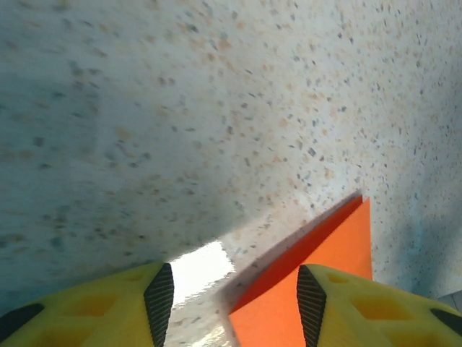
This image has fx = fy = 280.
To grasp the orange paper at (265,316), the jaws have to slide right.
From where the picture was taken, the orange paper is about 4.8 in away.
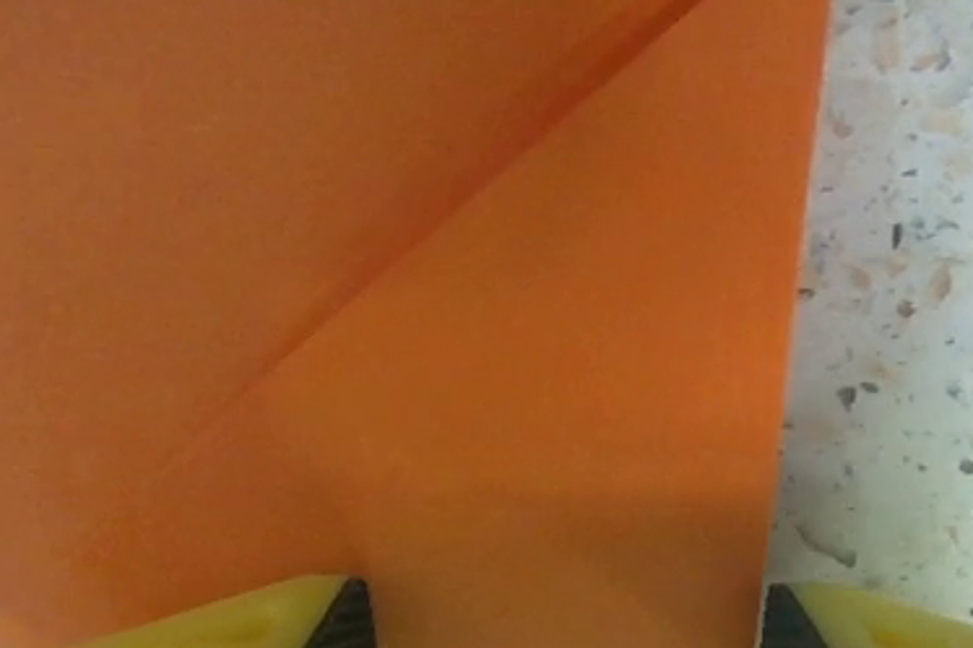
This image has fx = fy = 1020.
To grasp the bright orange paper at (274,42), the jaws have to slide left.
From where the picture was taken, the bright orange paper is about 3.9 in away.
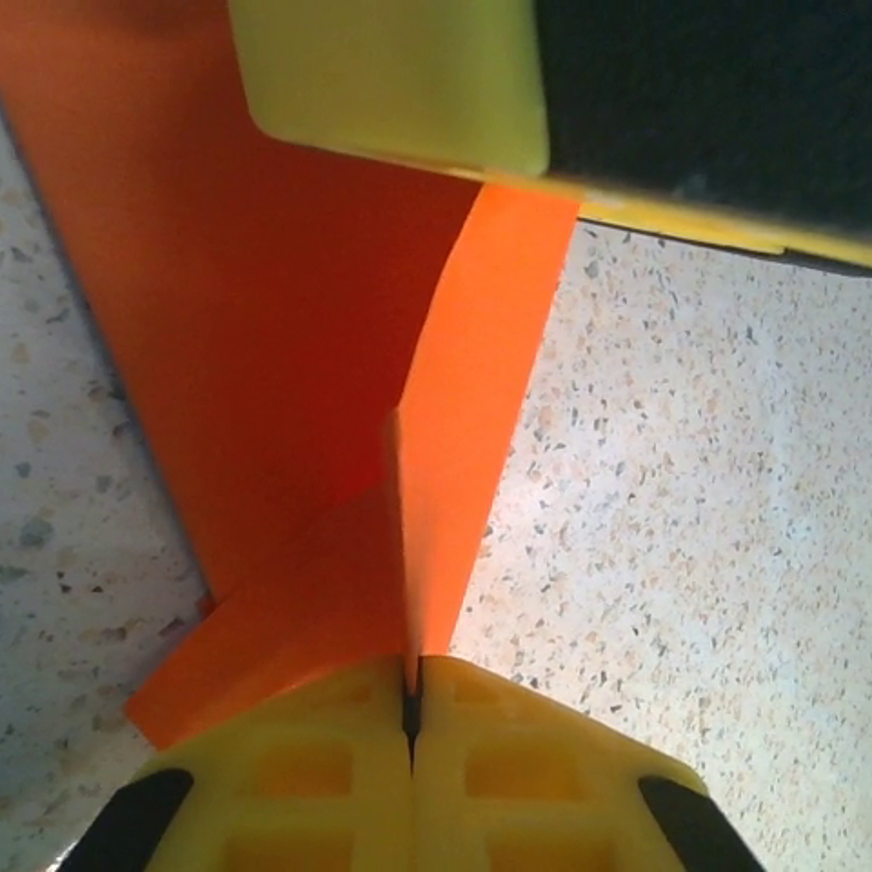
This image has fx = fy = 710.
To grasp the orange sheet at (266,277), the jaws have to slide left.
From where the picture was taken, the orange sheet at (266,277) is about 3.7 in away.
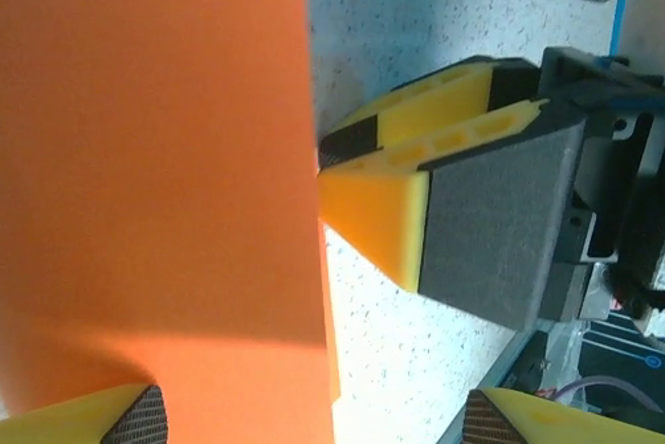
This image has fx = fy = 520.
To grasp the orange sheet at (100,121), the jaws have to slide left.
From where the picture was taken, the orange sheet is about 3.1 in away.
